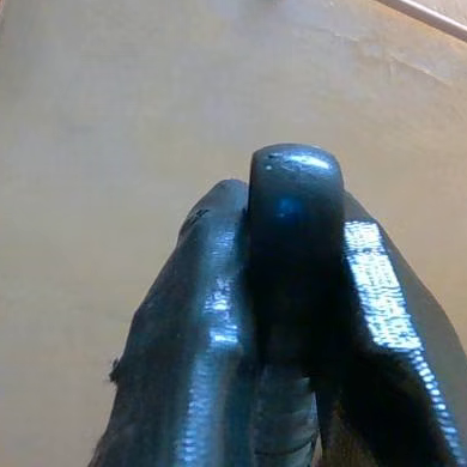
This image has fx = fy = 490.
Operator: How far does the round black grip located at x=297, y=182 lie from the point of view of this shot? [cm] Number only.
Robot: 6.9
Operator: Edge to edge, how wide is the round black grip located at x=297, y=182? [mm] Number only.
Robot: 13
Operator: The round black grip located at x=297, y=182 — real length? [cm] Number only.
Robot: 3.3
